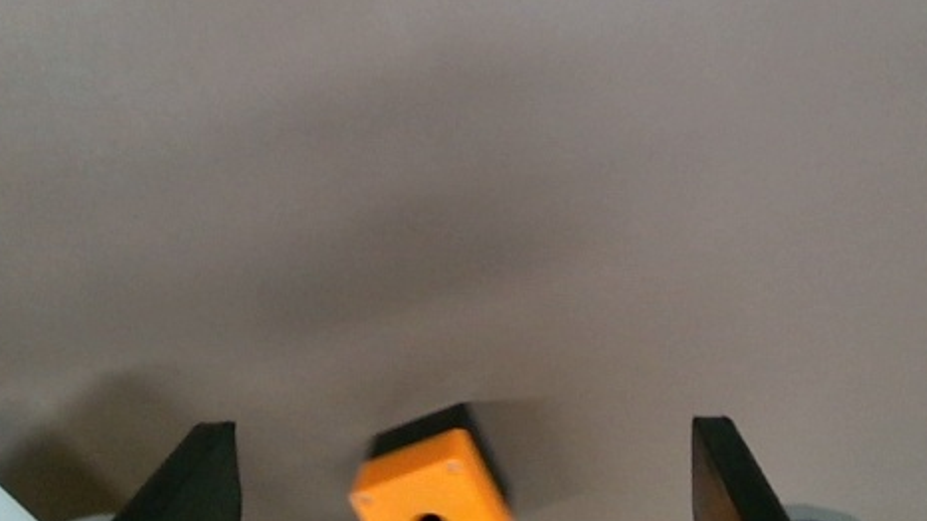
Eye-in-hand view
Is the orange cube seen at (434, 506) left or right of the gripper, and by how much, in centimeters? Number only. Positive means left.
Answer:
3.6
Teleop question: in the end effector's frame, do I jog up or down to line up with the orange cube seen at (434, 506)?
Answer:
down
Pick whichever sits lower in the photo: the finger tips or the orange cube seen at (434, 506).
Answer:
the orange cube seen at (434, 506)
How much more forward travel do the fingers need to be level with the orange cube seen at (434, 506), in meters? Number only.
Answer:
0.282
